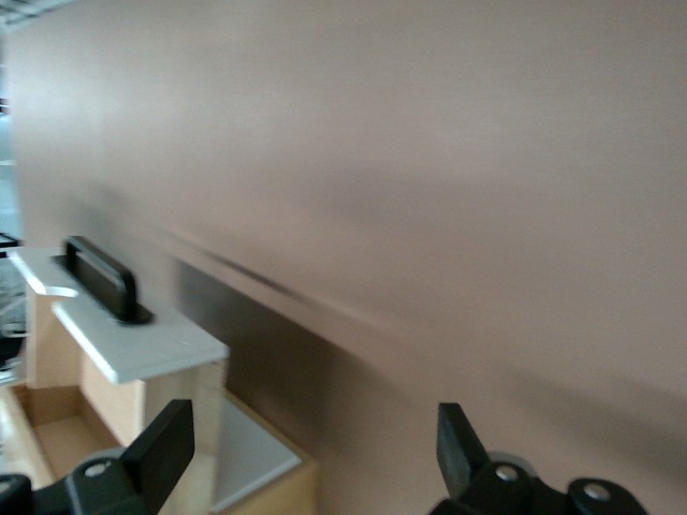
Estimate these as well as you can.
1. Looking at this photo, what's the depth of the spot at column 22, row 41, in cm?
Its depth is about 103.7 centimeters.
2. Compare the spot at column 71, row 382 with the spot at column 254, row 156: which one is closer to the camera?
The spot at column 254, row 156.
3. How much distance separates the camera from the spot at column 652, row 229, in cm?
Depth: 20.9 centimeters.
